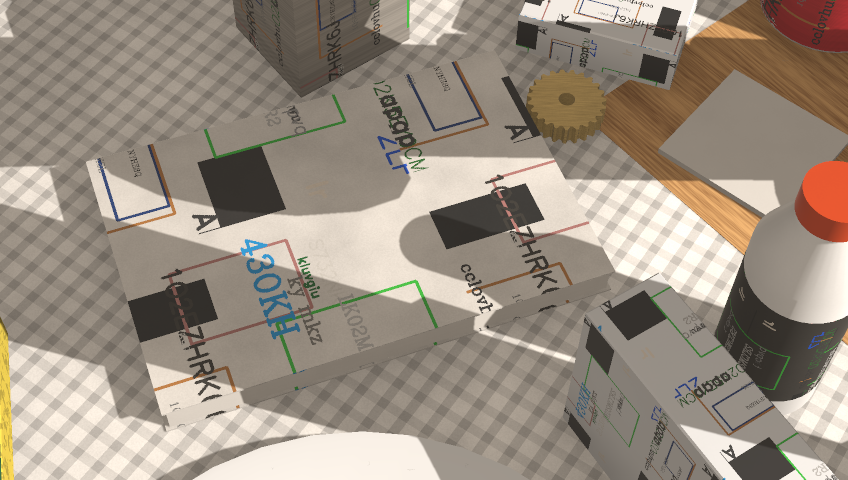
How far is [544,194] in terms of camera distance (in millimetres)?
672

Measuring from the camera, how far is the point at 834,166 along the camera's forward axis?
1.739 feet

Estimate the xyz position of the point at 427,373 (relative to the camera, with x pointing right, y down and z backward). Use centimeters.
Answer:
(0.2, 6.2, -63.2)

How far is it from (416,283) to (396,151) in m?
0.080

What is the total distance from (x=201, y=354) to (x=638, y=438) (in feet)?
0.661

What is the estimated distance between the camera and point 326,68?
2.369 feet

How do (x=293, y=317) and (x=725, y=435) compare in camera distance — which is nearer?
(x=725, y=435)

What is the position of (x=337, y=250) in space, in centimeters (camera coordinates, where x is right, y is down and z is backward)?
(-4.2, 0.5, -65.1)

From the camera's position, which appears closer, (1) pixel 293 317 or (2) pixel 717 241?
(1) pixel 293 317

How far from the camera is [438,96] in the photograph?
707 millimetres

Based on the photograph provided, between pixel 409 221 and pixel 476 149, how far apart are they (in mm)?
57

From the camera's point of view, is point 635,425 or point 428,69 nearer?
point 635,425

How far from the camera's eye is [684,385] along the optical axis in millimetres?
526

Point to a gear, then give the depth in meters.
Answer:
[566,106], 0.711 meters

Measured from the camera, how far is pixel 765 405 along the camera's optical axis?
0.522 metres

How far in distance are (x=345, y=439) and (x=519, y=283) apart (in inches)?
4.49

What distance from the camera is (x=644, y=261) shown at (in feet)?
2.200

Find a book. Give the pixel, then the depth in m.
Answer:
(340, 235), 0.656 m

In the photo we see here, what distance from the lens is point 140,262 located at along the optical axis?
64.5 centimetres
